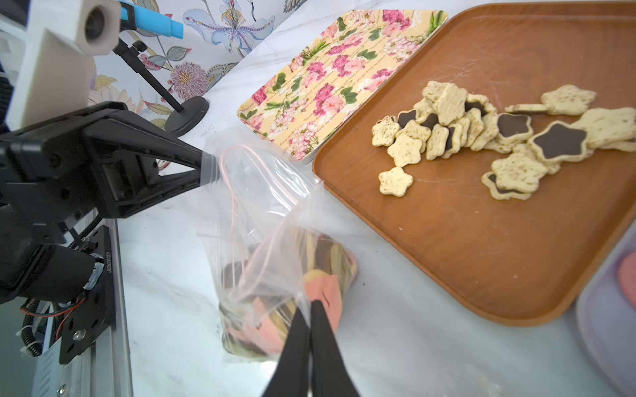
the brown tray at (513, 255) lateral side vs the fingertips = right
horizontal and vertical gripper correction for the yellow floral tray at (303, 104) = 0.014 m to the left, 0.045 m up
jaw tips to the brown tray at (513, 255) forward along the gripper's axis = 0.056 m
the yellow floral tray at (303, 104) approach depth from fingertips = 0.306 m
